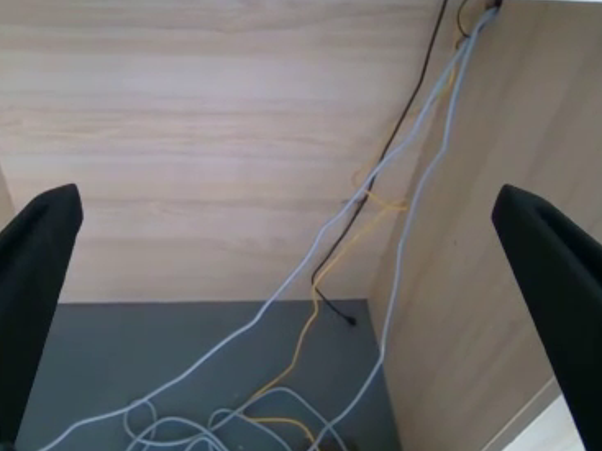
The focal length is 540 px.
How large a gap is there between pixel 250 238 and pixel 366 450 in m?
0.462

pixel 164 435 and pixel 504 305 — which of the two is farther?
pixel 164 435

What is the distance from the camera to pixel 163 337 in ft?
3.794

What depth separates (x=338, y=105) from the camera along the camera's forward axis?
35.67 inches

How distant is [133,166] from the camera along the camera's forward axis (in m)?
0.938

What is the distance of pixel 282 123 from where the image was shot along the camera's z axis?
91.9 cm

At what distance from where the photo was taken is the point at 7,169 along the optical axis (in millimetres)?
907

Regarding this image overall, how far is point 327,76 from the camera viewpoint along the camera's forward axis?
866 mm

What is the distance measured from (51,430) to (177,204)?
48.9 cm

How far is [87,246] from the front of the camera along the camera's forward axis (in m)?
1.069

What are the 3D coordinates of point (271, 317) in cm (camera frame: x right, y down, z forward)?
(-6.5, 20.4, 121.7)

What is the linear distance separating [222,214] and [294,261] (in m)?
0.206

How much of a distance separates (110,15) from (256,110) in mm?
263

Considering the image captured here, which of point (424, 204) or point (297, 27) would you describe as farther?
point (424, 204)

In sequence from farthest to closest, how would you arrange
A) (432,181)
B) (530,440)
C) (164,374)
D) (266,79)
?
1. (164,374)
2. (432,181)
3. (266,79)
4. (530,440)

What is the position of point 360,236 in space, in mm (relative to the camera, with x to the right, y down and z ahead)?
(118, 25, 1131)

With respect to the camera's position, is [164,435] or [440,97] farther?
[164,435]

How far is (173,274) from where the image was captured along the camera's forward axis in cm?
115.3

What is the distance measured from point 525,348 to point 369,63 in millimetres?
460

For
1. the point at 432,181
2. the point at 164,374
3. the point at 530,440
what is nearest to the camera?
the point at 530,440

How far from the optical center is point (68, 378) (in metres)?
1.071

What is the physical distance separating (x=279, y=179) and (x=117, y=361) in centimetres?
50.7

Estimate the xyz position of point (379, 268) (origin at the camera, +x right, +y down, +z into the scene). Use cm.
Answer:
(16.7, 9.3, 120.2)
